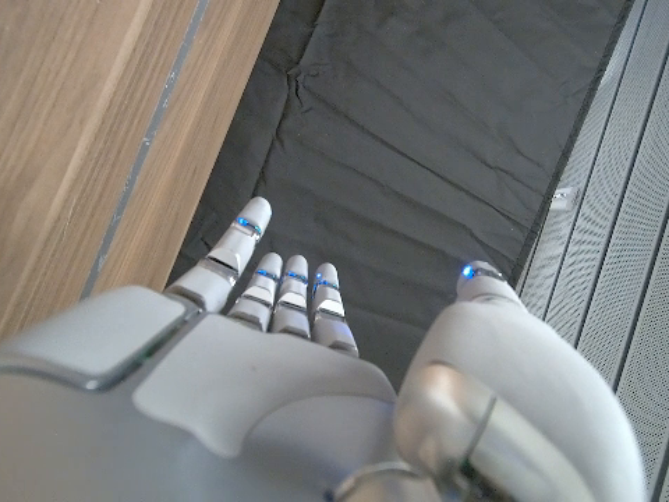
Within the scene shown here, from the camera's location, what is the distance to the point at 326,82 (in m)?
0.70

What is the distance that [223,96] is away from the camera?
47.3 cm

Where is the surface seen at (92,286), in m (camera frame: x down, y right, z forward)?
(0.032, -0.231, 0.310)

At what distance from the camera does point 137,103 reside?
26.8 cm

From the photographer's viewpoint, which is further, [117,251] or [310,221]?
[310,221]

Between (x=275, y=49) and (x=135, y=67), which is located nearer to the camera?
(x=135, y=67)

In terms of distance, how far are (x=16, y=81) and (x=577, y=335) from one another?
1.81 m

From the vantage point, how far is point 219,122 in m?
0.50

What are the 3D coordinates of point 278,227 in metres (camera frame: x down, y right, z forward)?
(-0.046, -0.123, 0.694)

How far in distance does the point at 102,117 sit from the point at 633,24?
8.542ft

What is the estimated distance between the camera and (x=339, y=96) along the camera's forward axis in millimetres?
713

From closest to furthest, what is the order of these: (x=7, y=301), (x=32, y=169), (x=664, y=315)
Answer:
1. (x=32, y=169)
2. (x=7, y=301)
3. (x=664, y=315)

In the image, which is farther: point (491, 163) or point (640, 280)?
point (640, 280)

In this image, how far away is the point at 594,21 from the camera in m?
0.85

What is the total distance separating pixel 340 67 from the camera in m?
0.71

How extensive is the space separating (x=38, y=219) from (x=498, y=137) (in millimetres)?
932

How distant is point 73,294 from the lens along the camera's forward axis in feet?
0.93

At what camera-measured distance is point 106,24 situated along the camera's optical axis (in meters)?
0.20

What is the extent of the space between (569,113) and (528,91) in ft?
0.48

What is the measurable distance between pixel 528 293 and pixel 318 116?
1.60 meters

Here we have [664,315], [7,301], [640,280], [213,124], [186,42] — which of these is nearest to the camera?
[7,301]

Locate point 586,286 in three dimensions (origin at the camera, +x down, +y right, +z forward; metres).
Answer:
(0.157, 1.203, 1.403)

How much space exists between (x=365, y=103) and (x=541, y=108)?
525 mm
